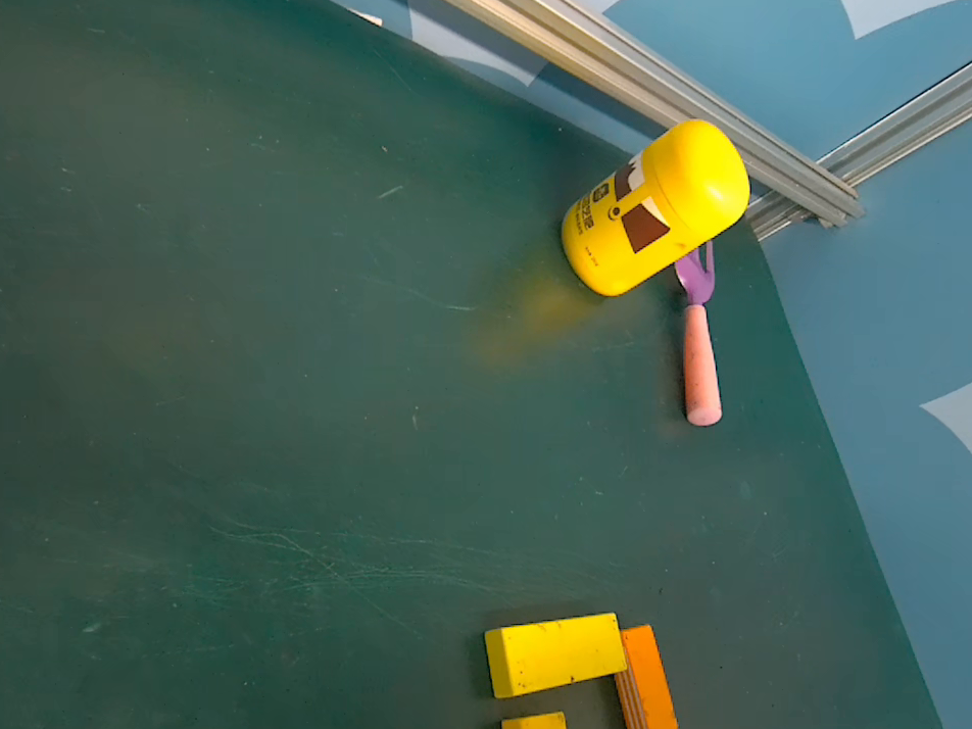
How wide is the yellow can at <669, 200> from the gripper's point of view?
=> roughly 65 mm
